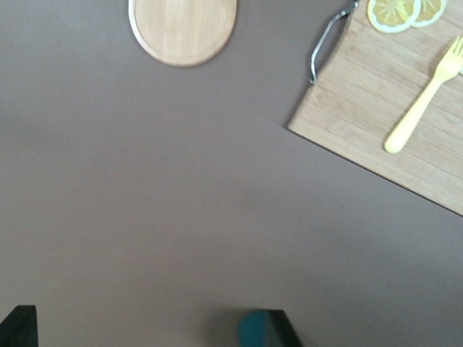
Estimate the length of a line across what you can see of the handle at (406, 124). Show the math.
Real span ≈ 10.3 cm
Edges: (389, 151), (436, 80)
Span in pixels = √((436 - 389)² + (151 - 80)²) = 85 px
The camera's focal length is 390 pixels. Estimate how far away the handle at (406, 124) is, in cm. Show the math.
Depth = focal length · real span / span in pixels = 390 · 10.3 / 85 = 47.3 cm
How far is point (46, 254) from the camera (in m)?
0.59
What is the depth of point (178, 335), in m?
0.61
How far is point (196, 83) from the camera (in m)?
0.52
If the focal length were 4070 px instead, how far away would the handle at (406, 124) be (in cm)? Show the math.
Depth = focal length · real span / span in pixels = 4070 · 10.3 / 85 = 493.2 cm
